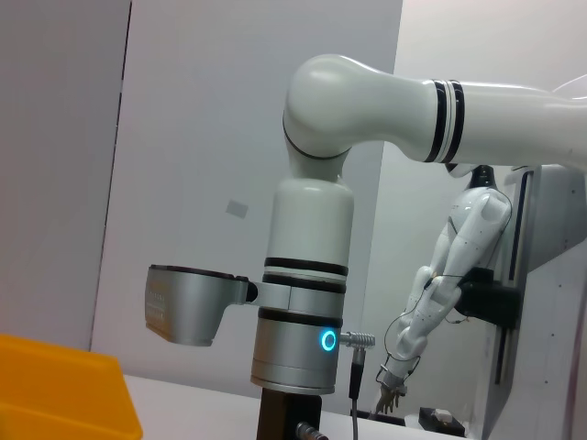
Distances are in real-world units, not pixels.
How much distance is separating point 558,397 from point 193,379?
1.615 m

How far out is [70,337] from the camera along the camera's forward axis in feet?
2.603

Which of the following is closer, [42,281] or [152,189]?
[42,281]

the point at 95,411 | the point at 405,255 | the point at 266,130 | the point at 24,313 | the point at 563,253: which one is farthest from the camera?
the point at 405,255

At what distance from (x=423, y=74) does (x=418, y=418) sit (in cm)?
162.5

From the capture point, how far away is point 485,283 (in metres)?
2.011

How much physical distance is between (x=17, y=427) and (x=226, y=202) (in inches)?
16.44

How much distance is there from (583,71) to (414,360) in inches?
66.62

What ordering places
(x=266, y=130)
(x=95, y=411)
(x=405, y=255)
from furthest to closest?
1. (x=405, y=255)
2. (x=266, y=130)
3. (x=95, y=411)

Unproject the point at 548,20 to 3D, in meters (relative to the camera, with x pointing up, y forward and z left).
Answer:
(0.978, 2.722, -1.257)

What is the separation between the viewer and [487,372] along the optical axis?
2.138m

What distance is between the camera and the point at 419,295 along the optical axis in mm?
2112

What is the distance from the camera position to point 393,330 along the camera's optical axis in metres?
2.154

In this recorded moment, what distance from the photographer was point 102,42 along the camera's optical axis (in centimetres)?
78.0

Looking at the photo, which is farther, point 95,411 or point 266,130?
point 266,130

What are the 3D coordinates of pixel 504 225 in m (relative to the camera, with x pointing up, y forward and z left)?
(-0.008, 1.913, -0.739)

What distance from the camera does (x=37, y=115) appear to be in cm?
65.4

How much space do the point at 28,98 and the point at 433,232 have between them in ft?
7.353

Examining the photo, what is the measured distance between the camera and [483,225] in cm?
189.8

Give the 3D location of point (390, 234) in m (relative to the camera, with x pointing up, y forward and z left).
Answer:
(-0.055, 2.664, -0.490)

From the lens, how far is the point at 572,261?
6.410 ft

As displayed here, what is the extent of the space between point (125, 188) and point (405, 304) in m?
2.035

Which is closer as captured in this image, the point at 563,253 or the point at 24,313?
the point at 24,313
